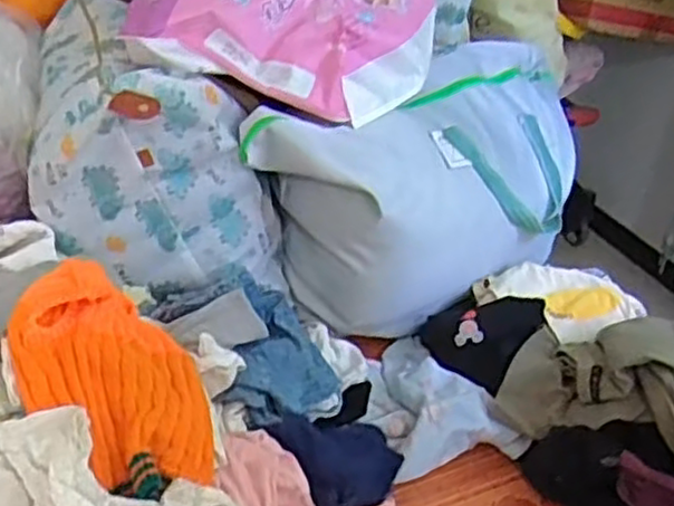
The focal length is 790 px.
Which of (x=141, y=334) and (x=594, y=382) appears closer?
(x=141, y=334)

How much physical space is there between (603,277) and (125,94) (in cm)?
78.1

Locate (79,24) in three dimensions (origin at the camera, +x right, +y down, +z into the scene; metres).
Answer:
(-0.417, -0.371, 1.299)

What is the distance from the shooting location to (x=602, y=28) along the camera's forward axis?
1998 millimetres

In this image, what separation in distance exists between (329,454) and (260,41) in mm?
596

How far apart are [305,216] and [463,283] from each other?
0.28 meters

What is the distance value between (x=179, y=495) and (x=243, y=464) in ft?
0.33

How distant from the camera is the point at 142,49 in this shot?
112.9 centimetres

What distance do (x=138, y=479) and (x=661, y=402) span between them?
60.8 cm

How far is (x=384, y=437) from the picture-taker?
1043 millimetres

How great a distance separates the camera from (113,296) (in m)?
0.90

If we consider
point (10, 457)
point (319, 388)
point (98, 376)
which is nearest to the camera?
point (10, 457)

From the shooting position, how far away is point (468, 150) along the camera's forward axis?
3.908 feet

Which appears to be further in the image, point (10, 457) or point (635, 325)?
point (635, 325)

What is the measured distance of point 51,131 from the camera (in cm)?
103.1

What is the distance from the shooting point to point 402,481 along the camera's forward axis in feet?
3.43

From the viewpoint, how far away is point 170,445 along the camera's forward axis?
0.80 meters

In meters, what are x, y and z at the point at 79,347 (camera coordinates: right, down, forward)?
(-0.264, 0.098, 0.819)

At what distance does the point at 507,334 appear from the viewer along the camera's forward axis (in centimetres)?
113.0

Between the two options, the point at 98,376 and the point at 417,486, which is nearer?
the point at 98,376

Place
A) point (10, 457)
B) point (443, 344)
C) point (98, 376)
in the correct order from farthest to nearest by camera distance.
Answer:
point (443, 344), point (98, 376), point (10, 457)

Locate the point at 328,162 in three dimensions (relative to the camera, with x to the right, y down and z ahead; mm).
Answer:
(-11, -123, 1081)

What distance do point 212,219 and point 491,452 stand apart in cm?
50.6
